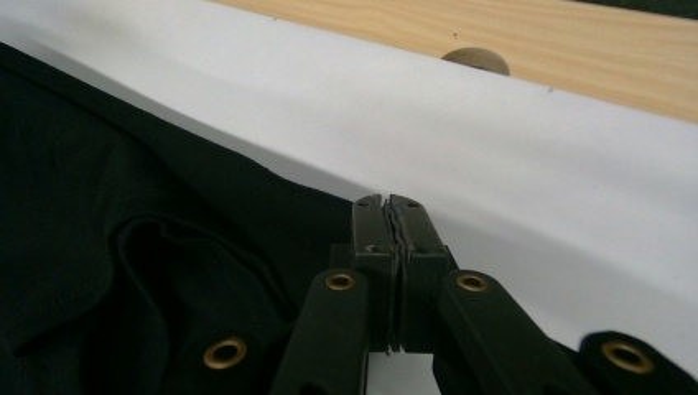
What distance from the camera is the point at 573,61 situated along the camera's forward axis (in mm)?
228

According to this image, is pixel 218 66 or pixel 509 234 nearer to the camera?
pixel 509 234

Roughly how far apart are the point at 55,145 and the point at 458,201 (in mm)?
276

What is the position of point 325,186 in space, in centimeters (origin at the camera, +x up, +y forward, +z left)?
(0.6, 20.0, 1.3)

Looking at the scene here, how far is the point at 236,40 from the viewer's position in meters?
0.270

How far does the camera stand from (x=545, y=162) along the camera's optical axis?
18.0 cm

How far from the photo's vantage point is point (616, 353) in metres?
0.056

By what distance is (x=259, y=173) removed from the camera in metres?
0.208

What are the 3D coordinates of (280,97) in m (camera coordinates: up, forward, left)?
(0.066, 0.236, 0.045)

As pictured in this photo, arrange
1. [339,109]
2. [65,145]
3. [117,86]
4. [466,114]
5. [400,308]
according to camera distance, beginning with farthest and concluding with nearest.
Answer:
[117,86] → [65,145] → [339,109] → [466,114] → [400,308]

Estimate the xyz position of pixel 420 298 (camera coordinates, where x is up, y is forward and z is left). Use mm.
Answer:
(-22, 79, -16)

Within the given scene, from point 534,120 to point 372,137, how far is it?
87 millimetres

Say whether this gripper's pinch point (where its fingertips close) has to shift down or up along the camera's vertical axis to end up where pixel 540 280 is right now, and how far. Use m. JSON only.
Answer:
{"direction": "down", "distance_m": 0.030}

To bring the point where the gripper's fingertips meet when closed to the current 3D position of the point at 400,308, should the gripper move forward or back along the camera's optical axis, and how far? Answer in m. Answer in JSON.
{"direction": "back", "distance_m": 0.030}

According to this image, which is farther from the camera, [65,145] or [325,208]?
[65,145]

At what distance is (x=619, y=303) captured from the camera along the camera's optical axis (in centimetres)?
14.7

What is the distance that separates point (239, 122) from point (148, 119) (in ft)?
0.229

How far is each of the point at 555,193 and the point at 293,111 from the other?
156 mm

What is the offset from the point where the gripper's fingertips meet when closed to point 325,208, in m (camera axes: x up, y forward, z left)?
(0.001, 0.076, 0.021)

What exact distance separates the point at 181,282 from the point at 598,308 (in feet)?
0.656

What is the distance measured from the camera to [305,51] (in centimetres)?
24.9

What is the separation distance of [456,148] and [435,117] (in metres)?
0.024

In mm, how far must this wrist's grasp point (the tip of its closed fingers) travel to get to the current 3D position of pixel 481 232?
82

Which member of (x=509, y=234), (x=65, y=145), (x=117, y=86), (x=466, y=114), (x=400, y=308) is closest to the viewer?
(x=400, y=308)

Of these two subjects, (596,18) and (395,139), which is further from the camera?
(596,18)

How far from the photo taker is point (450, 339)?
0.064 m

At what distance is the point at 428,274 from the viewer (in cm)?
7.9
